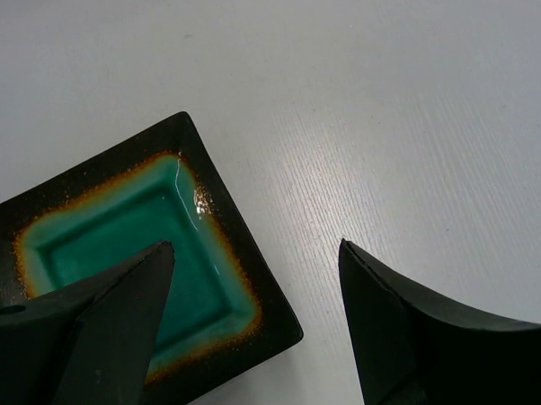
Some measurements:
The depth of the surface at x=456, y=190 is 29 cm.
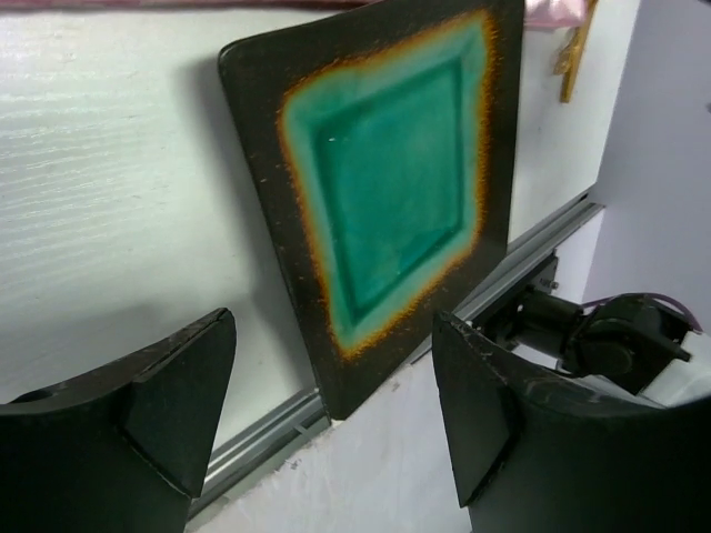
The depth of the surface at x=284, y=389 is 25 cm.
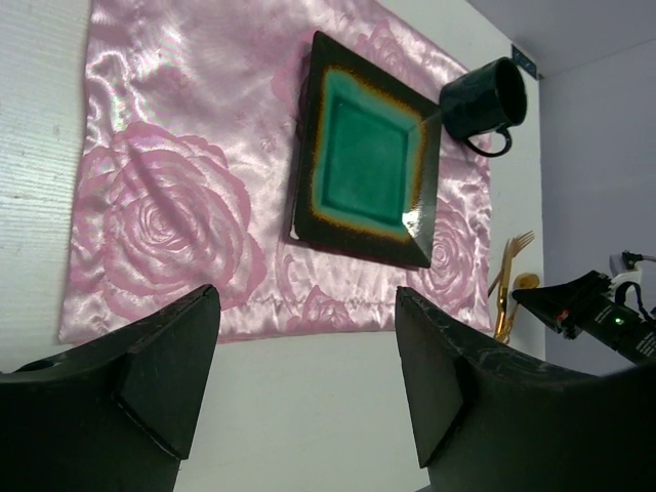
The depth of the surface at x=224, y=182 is 34 cm.
